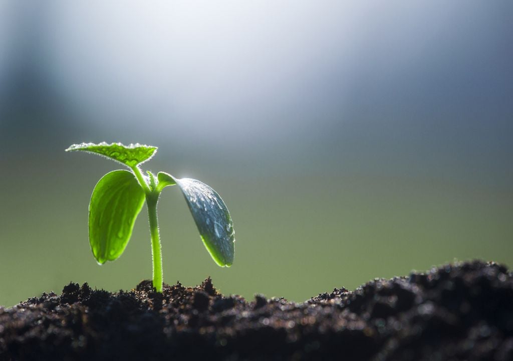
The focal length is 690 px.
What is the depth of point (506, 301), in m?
0.22
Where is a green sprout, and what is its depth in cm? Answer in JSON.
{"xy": [130, 202], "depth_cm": 29.5}
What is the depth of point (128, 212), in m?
0.29
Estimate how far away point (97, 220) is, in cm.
29.0
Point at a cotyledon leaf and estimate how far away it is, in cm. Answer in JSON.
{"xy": [207, 217], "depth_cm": 25.8}
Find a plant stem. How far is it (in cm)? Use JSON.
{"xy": [152, 228], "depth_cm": 28.5}
